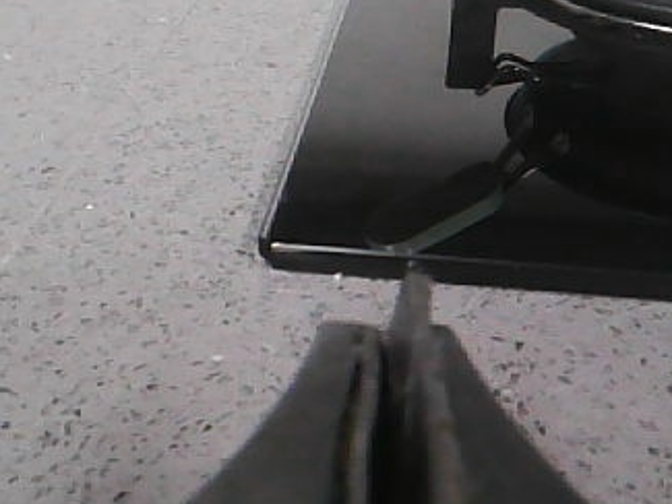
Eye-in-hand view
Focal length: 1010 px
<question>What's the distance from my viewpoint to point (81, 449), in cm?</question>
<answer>20 cm</answer>
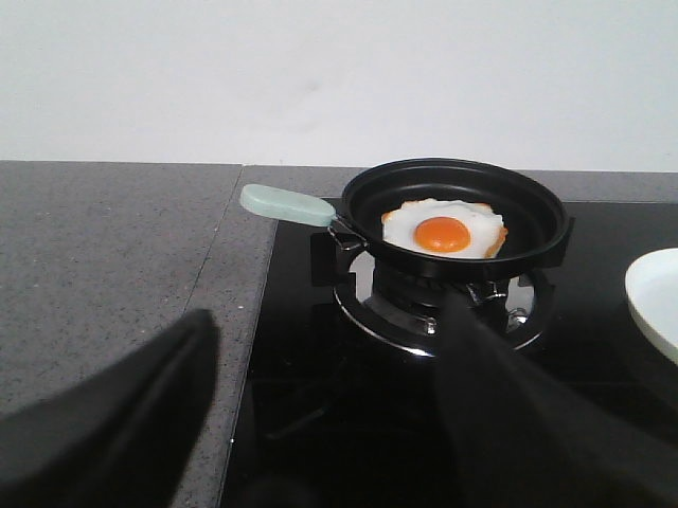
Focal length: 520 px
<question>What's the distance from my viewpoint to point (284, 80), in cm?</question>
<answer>63 cm</answer>
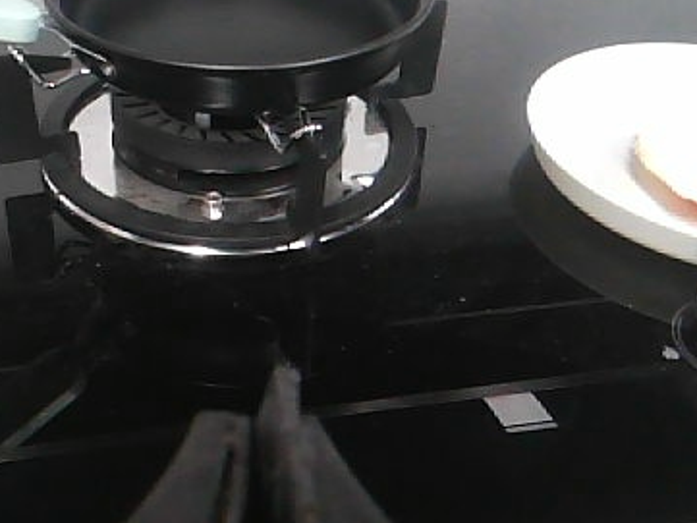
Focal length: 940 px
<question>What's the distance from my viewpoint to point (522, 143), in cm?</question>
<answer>48 cm</answer>
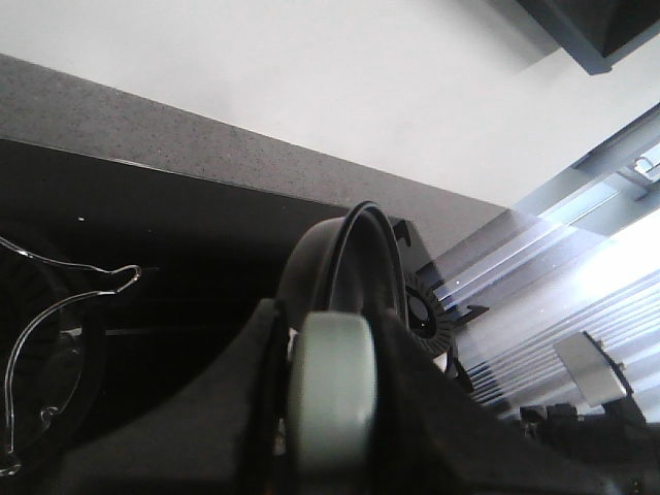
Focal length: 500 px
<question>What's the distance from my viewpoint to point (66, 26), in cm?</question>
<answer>44 cm</answer>
